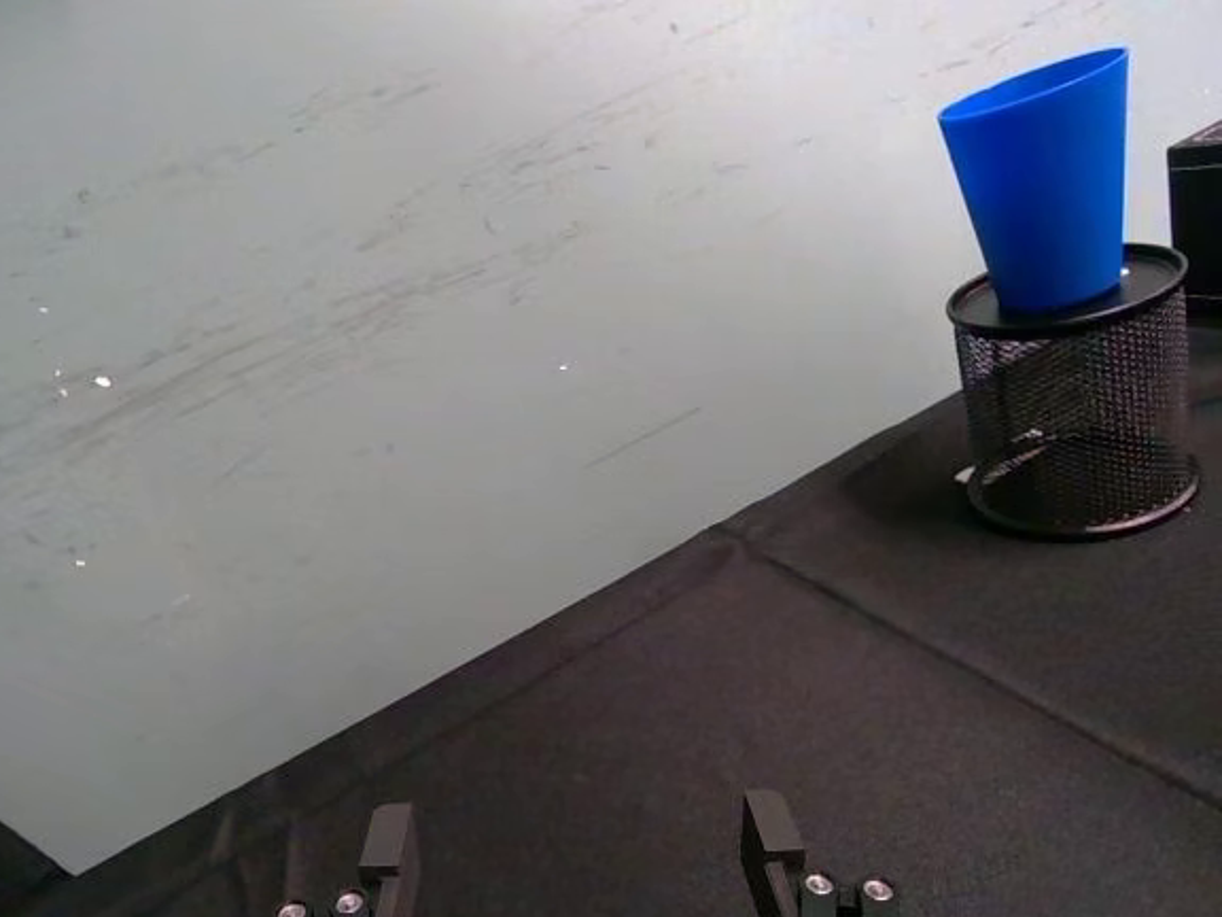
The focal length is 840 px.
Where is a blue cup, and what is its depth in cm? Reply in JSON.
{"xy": [1036, 143], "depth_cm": 29.5}
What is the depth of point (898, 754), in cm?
28.8
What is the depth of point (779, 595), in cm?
39.3
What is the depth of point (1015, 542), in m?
0.362
